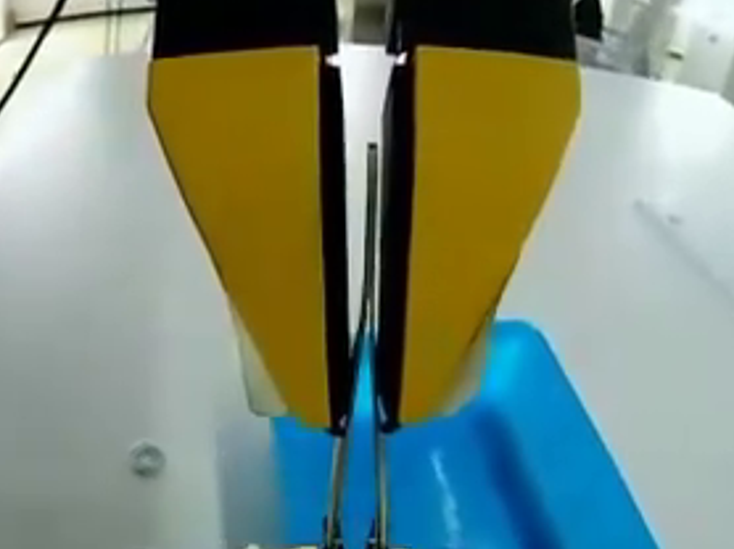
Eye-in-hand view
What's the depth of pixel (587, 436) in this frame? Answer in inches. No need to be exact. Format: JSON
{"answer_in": 8}
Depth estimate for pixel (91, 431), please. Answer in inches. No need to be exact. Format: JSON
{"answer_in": 9}
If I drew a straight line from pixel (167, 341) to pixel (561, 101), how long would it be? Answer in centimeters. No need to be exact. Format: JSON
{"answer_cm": 26}
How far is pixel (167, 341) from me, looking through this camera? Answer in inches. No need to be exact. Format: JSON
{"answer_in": 11}
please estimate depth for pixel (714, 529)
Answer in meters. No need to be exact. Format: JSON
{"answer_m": 0.22}
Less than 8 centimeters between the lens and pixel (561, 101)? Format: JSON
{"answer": true}
